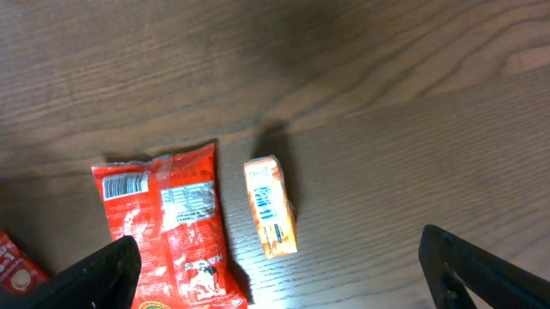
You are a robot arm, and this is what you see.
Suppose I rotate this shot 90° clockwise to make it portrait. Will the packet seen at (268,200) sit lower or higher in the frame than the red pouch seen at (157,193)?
lower
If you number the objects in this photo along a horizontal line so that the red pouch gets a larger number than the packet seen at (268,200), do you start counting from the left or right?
right
